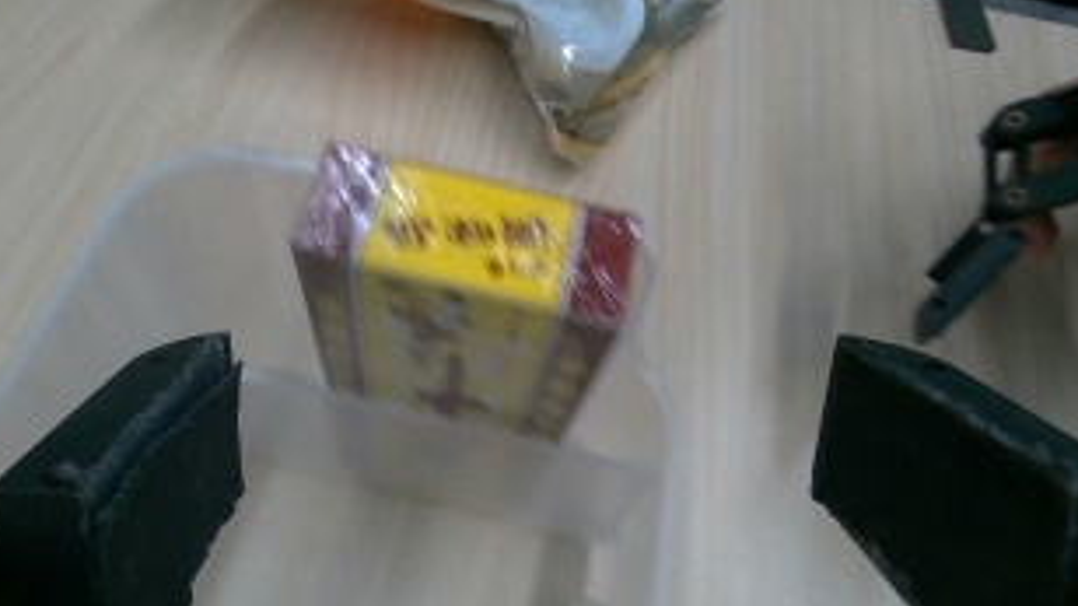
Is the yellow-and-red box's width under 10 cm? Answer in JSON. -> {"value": true}
